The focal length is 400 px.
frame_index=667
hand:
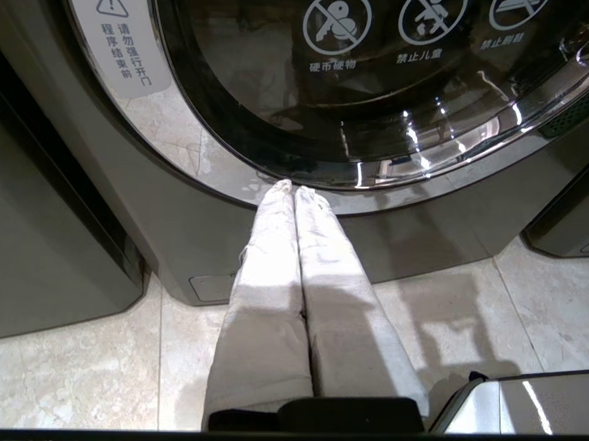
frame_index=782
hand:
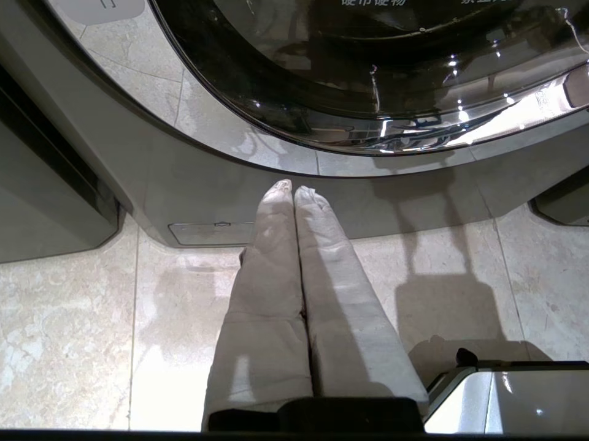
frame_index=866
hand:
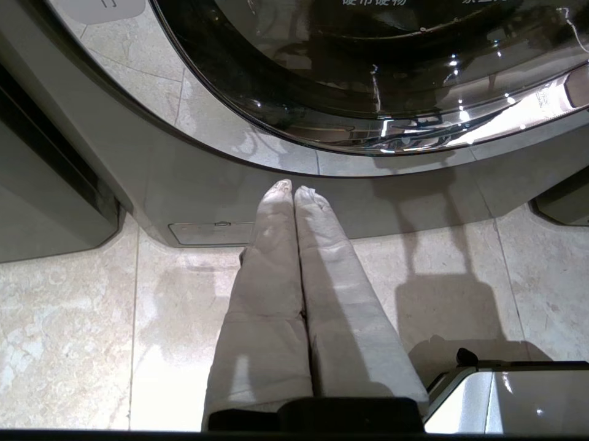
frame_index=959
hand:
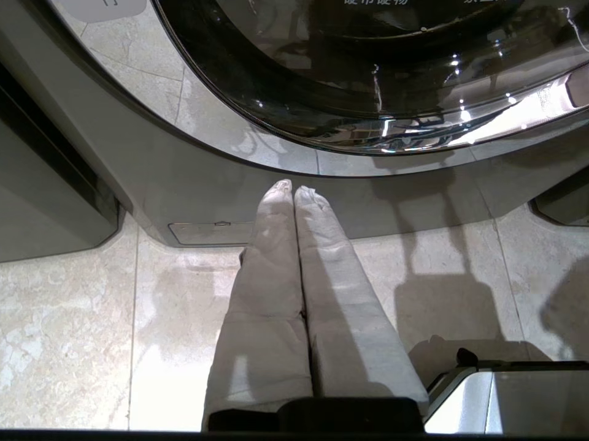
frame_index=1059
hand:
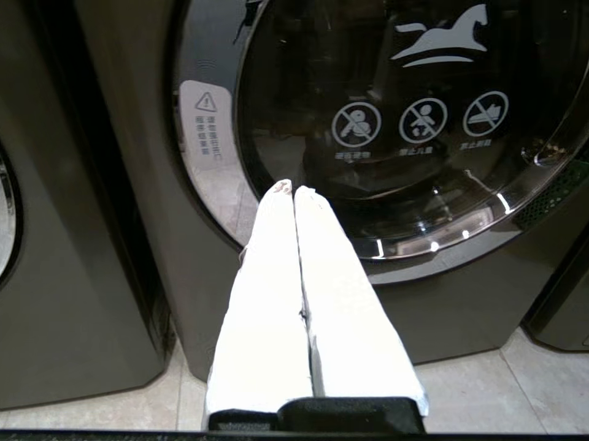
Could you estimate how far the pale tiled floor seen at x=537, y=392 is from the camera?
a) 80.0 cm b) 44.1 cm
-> a) 80.0 cm
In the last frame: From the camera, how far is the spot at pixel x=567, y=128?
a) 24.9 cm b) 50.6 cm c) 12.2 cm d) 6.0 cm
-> b) 50.6 cm
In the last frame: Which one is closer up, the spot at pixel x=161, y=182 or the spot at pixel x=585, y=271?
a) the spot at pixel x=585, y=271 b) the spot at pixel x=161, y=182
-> b) the spot at pixel x=161, y=182
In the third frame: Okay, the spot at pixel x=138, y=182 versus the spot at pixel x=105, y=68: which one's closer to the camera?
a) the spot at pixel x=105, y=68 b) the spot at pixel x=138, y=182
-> a) the spot at pixel x=105, y=68
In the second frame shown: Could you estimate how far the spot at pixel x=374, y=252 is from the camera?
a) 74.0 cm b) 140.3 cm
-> a) 74.0 cm
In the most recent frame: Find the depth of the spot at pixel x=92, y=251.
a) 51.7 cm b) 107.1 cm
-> a) 51.7 cm
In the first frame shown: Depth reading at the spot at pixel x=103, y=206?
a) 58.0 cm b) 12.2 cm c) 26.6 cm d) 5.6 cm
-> a) 58.0 cm
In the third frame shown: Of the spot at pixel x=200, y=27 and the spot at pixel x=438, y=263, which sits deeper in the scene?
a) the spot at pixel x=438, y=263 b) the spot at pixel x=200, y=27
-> a) the spot at pixel x=438, y=263
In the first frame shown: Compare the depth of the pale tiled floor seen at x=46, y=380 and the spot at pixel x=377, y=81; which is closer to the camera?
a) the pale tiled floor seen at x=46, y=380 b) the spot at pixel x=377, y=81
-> b) the spot at pixel x=377, y=81
